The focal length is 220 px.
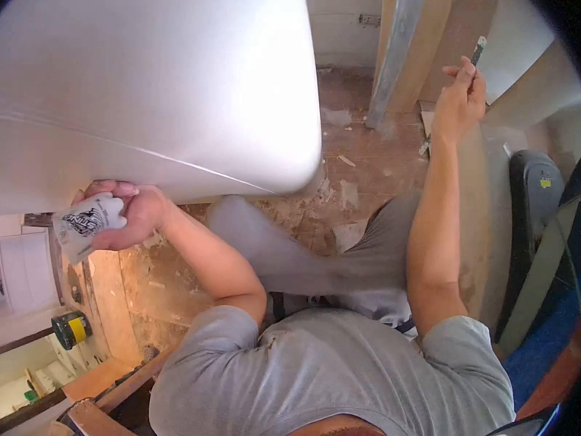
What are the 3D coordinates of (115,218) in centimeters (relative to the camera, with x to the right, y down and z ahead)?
(-18.8, -0.1, 18.8)

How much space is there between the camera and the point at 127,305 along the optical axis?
1.050 metres

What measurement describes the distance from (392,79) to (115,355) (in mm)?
2293

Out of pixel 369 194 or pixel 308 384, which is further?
pixel 369 194

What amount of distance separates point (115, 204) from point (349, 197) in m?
0.775

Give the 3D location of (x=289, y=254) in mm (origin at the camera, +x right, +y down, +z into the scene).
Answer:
(-2, 73, 450)

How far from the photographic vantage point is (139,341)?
1.034m

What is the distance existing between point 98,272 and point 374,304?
64.77 inches

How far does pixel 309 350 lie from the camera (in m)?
0.265

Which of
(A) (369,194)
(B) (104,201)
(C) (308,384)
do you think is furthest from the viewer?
(A) (369,194)

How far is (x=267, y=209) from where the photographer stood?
35.98 inches

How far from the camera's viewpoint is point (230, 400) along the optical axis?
0.562 feet

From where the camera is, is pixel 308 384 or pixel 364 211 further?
pixel 364 211

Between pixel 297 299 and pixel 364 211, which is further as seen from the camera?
pixel 364 211

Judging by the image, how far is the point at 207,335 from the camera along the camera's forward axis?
268 mm

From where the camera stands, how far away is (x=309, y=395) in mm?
187

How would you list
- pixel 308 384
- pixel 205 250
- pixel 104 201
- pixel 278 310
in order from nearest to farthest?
pixel 104 201
pixel 308 384
pixel 205 250
pixel 278 310

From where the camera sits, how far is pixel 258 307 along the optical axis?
40.2 cm

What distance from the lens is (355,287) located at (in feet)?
1.433

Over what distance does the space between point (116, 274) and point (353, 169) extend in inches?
57.53

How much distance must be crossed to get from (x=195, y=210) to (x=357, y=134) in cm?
78.6

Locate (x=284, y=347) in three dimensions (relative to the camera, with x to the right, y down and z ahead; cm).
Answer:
(-0.5, 17.5, 26.9)

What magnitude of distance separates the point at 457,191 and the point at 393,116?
63.7 cm
